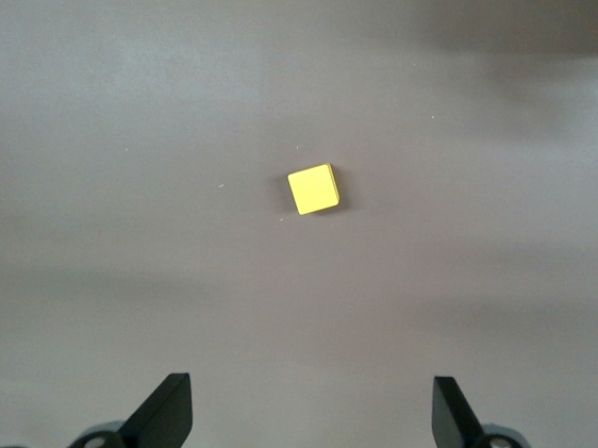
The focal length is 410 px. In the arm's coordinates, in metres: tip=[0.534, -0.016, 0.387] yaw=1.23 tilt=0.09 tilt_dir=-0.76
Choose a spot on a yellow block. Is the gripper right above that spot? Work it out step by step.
Yellow block: at (313, 186)
Where the gripper would land: (342, 223)
Gap right in the image ≈ -0.033 m
Gap up in the image ≈ 0.053 m
Image right, in the arm's axes = (cos(yaw), sin(yaw)) = (cos(1.23), sin(1.23)) = (0.334, 0.942)
Image up, in the arm's axes = (-sin(yaw), cos(yaw)) = (-0.942, 0.334)
Move = gap right · image right + gap up · image up = -0.033 · (0.334, 0.942) + 0.053 · (-0.942, 0.334) = (-0.061, -0.013) m
New position = tip + move = (0.534, -0.016) + (-0.061, -0.013) = (0.473, -0.029) m
Distance to move = √((-0.061)² + (-0.013)²) = 0.062 m
Lined up (within 0.02 m)? 0.062 ≥ 0.02, so no
